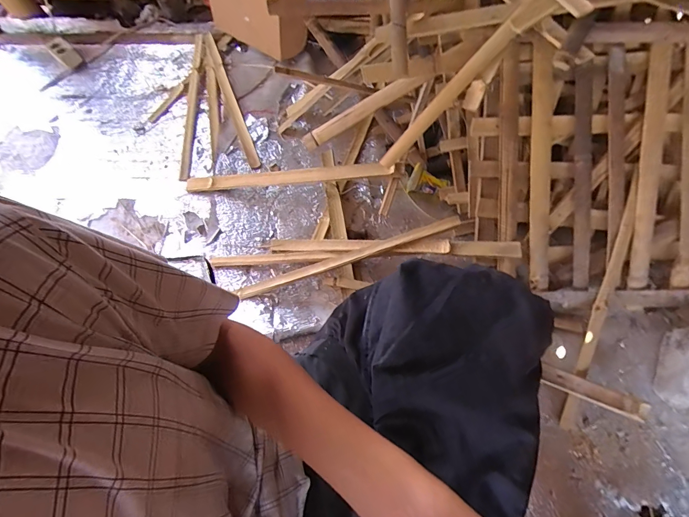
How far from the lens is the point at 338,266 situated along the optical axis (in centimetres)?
74.5

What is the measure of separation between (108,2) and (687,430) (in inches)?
66.67

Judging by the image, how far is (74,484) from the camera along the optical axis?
0.589 feet

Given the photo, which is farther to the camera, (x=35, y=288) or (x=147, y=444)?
(x=147, y=444)

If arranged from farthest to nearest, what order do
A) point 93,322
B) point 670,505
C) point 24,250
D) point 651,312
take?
point 651,312 > point 670,505 > point 93,322 > point 24,250

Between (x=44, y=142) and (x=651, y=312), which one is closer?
(x=651, y=312)

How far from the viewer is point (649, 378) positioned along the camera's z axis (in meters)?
0.664

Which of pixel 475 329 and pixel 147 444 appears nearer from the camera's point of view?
pixel 147 444

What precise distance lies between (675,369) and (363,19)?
3.365ft

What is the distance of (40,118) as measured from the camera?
0.979 meters

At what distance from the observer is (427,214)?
32.23 inches

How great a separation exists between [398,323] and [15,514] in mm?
406

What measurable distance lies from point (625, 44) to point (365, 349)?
28.84 inches

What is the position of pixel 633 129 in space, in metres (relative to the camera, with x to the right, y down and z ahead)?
(0.546, -0.242, 0.680)

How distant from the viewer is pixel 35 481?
6.56 inches

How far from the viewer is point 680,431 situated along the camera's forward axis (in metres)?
0.628

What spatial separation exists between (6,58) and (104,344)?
1.300 metres

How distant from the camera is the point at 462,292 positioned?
1.665 ft

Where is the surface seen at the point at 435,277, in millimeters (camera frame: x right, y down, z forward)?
(134, 28, 528)

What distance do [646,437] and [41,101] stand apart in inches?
62.22

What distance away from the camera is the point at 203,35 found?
1016mm

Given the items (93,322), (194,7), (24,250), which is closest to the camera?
(24,250)

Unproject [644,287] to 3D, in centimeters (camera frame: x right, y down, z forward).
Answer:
(56.7, 5.6, 67.7)
